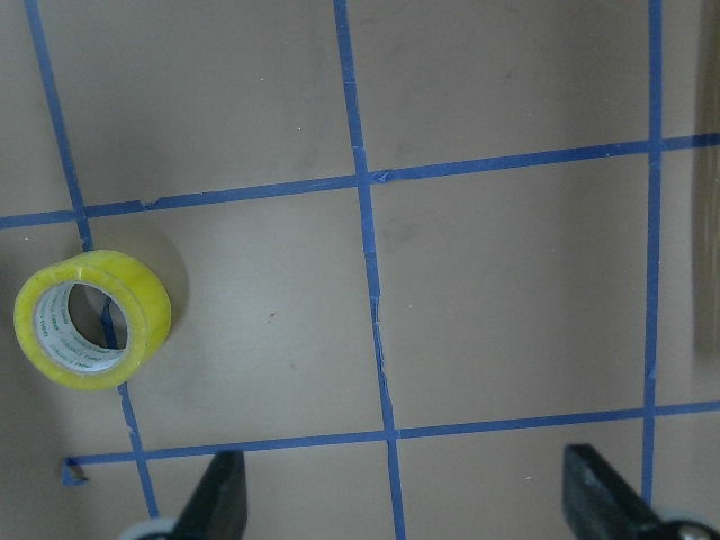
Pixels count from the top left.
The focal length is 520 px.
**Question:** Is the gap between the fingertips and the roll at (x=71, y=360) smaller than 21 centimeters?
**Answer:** No.

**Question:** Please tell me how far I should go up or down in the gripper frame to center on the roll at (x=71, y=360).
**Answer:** Down: 4.6 centimeters.

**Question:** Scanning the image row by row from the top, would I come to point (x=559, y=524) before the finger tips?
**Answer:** No.

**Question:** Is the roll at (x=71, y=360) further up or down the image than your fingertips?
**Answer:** Up.

